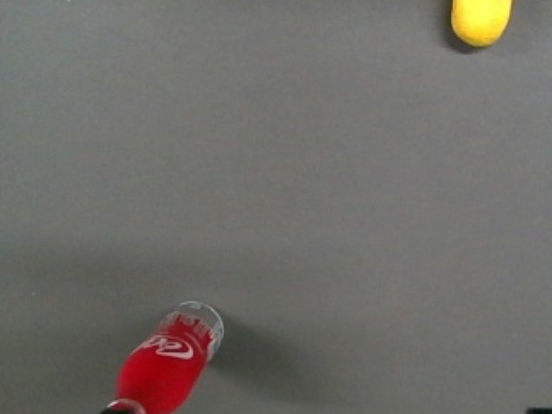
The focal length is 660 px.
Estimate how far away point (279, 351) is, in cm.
59.4
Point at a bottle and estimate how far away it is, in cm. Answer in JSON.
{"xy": [158, 375], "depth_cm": 45.8}
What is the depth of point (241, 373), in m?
0.597
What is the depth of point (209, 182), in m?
0.569
